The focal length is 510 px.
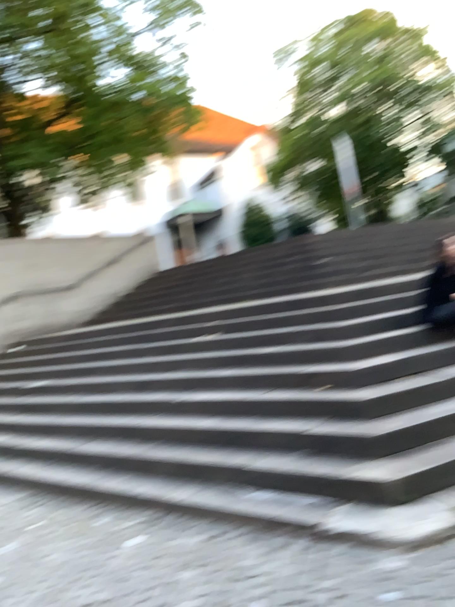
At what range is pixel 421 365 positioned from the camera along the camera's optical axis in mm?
4047

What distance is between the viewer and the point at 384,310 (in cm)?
495

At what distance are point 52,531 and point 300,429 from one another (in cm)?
190

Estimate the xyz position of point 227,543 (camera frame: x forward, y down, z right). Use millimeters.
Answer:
(2922, 1409, 6)

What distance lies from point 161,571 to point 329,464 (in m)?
1.19

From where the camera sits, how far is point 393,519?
272cm

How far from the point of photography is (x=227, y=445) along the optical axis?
3943 mm

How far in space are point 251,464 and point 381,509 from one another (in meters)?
1.04

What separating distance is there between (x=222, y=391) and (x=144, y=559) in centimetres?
185

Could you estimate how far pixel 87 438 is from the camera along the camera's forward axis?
192 inches

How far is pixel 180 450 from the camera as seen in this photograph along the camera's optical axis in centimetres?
419

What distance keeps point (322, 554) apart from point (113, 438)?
262cm

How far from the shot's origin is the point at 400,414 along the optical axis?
3.45m

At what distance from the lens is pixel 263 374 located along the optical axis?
15.1 feet

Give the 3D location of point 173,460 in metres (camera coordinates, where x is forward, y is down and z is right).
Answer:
(4.14, 1.32, -0.43)

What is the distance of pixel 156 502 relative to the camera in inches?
143

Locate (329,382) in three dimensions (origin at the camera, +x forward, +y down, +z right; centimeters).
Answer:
(413, 69, 83)
